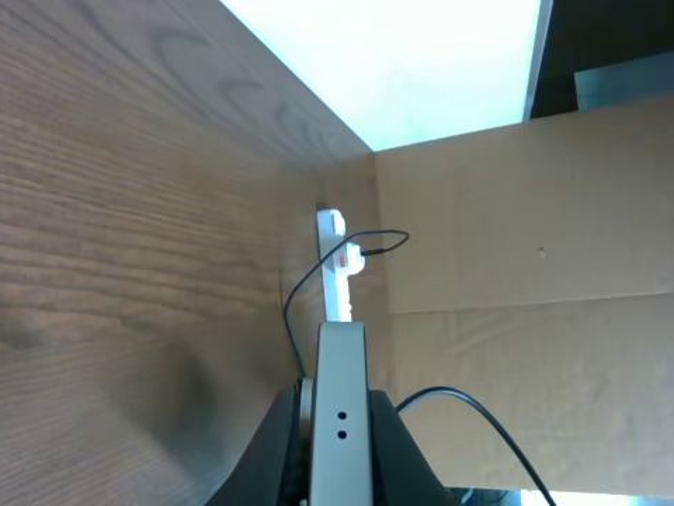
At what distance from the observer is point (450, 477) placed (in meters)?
1.020

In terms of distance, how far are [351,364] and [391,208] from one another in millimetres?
1039

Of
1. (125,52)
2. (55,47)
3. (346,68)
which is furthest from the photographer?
(346,68)

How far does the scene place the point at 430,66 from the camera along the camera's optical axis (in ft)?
2.384

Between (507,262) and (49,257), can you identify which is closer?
(49,257)

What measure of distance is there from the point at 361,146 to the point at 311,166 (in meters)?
0.352

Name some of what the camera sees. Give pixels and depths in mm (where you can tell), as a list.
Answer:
- socket (337, 264)
- cardboard wall (566, 239): 963 mm

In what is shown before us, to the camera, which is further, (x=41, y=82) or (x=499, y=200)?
(x=499, y=200)

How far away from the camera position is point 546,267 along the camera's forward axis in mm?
975

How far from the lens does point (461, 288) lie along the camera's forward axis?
104.4cm

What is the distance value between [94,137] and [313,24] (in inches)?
14.21

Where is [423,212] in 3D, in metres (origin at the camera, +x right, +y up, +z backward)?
(0.207, 0.096, -1.086)

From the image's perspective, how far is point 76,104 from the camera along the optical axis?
315 mm

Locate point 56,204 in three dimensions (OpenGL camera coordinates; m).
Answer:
(-0.179, 0.031, -0.292)

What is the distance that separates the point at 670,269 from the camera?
89.0 cm

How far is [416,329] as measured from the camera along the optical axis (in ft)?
3.552

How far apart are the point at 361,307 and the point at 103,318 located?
2.042ft

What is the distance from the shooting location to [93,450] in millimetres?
298
